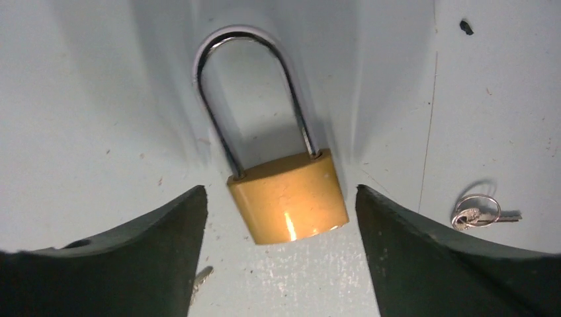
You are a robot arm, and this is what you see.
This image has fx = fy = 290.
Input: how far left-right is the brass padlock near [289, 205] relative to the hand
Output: It's 4 millimeters right.
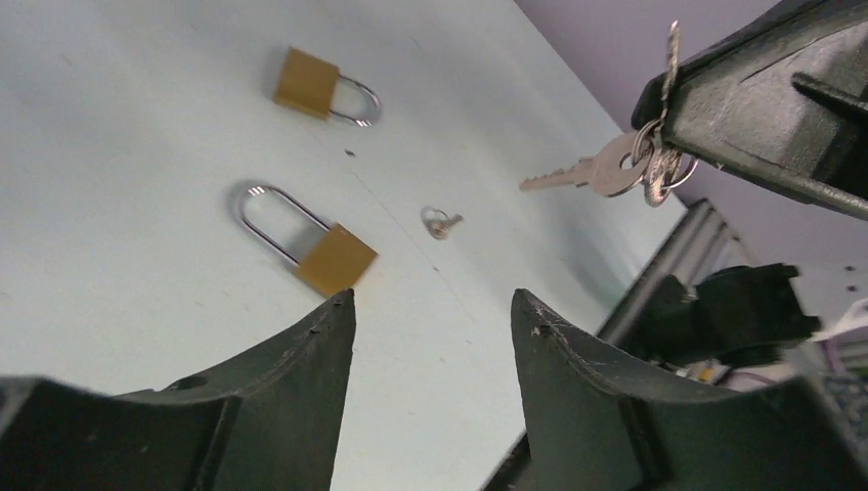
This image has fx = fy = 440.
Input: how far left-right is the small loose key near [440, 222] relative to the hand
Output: It's 5 millimeters right.
